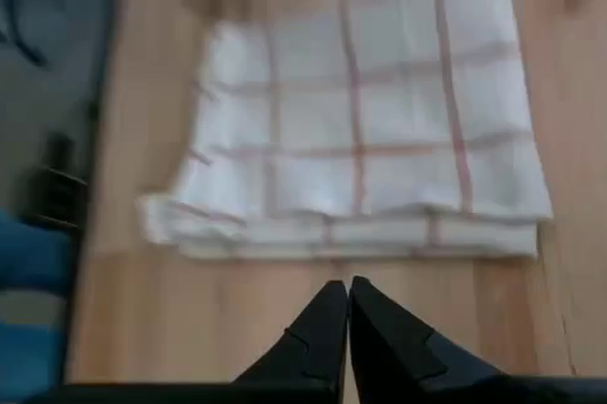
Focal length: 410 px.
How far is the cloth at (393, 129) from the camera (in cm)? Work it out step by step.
True size: about 25.5 cm
Edge pixels: (194, 129), (531, 129)
Size in pixels = 531 - 194 = 337 px
Distance from the camera = focal length * true size / size in pixels = 410 * 25.5 / 337 = 31.0 cm
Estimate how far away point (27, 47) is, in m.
1.850
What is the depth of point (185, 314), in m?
0.309
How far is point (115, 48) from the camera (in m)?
0.419
